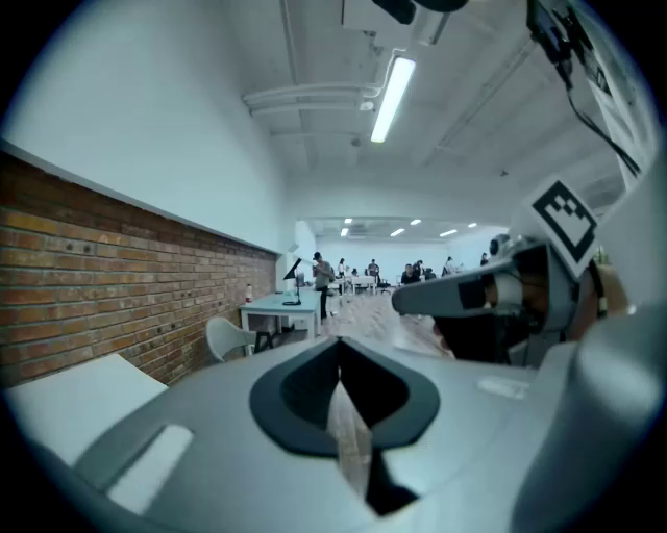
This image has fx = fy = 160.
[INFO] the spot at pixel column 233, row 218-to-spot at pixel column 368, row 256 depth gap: 15.0 feet
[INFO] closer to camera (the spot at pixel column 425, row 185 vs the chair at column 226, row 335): the chair at column 226, row 335
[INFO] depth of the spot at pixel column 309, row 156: 8.3 feet
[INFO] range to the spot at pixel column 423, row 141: 6.8 feet
